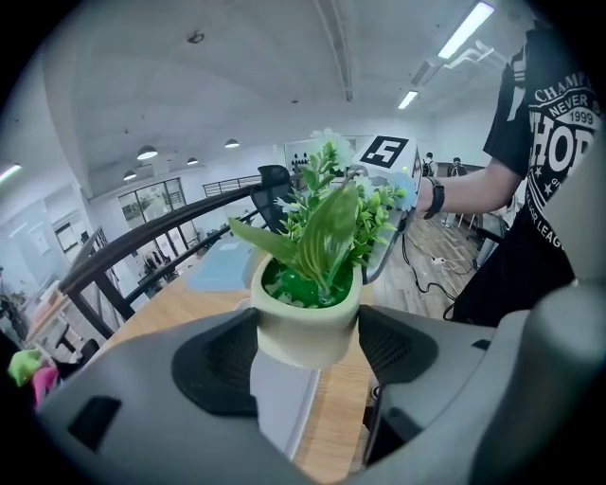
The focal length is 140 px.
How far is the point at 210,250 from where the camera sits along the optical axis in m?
0.606

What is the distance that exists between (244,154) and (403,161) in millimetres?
6754

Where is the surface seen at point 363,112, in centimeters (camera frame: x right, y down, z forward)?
(194.3, -425.3, 364.4)

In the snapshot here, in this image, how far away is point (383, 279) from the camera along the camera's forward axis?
1.489 m

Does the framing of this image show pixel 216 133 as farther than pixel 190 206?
Yes

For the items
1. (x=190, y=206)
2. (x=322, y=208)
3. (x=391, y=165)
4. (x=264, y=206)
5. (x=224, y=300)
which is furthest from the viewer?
(x=264, y=206)

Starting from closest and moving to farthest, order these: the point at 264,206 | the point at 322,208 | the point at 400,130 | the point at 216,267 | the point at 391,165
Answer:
the point at 322,208 → the point at 391,165 → the point at 216,267 → the point at 264,206 → the point at 400,130

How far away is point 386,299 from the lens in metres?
1.244

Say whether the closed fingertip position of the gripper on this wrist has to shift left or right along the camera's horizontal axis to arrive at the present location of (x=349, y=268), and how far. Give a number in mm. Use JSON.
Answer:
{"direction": "right", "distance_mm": 24}

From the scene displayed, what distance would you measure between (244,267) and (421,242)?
2669 mm

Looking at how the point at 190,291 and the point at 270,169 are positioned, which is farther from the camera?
the point at 270,169

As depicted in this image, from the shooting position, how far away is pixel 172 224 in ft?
1.813

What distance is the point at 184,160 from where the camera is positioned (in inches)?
190.51

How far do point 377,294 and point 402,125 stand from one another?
5399 millimetres

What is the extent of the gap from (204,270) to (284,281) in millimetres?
543

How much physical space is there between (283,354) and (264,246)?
0.260 feet

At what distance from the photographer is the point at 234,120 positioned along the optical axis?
417.5 cm

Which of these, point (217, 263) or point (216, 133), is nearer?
point (217, 263)

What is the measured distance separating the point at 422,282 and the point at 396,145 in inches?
70.65

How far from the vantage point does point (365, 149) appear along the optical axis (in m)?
0.176

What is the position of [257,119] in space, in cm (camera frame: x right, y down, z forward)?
(-177.3, -442.6, 423.5)

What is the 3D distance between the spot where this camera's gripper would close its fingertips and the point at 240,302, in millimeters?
374

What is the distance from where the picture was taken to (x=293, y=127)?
4.410 meters

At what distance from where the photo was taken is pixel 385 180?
0.501ft

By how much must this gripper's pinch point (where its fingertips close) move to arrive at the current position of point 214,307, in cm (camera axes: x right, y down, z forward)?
(-30.3, 16.9, 28.4)

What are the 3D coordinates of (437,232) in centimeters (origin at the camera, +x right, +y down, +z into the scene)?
(261.8, -13.0, 221.5)

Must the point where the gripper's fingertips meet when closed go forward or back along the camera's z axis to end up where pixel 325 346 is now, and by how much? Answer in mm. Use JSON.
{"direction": "back", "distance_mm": 31}
